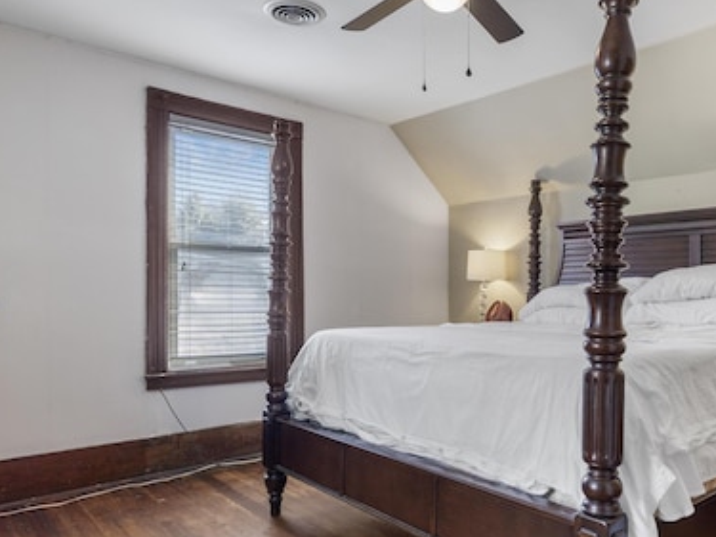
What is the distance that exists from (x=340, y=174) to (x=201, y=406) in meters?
1.99

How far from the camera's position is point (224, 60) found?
12.4 feet

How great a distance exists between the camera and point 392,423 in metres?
2.45

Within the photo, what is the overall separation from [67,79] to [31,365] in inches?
63.1

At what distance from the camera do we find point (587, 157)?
4.08 m

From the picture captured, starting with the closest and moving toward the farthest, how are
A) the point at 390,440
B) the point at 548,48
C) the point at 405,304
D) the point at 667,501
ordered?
1. the point at 667,501
2. the point at 390,440
3. the point at 548,48
4. the point at 405,304

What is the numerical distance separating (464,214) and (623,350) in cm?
382

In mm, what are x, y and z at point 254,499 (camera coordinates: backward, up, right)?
(-3343, -1271, -546)

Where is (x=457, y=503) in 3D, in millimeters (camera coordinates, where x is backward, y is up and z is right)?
(-2061, -835, 358)

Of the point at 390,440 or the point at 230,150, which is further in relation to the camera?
the point at 230,150

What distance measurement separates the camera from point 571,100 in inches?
148

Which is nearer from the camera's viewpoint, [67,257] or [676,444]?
[676,444]

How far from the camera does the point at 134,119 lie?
3.83m

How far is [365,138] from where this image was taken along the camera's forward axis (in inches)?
193

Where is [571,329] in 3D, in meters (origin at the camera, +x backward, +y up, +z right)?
(-3.33, -0.36, 1.26)

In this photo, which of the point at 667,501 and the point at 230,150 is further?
the point at 230,150

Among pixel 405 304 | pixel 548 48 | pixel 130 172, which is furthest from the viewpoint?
pixel 405 304

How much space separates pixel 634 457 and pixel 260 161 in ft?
11.0

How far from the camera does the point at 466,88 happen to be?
403cm

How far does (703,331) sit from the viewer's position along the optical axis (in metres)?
2.88

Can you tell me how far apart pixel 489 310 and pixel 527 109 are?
1.59m

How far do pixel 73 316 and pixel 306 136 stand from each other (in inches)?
78.9

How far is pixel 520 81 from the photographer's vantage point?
3784 mm
